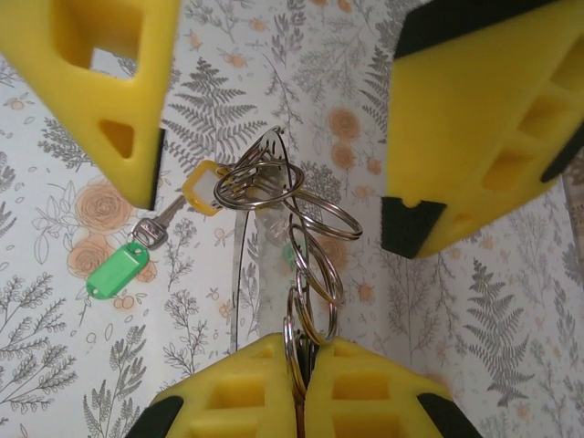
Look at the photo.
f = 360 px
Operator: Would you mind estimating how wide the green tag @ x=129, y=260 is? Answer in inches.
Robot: Approximately 0.9 inches.
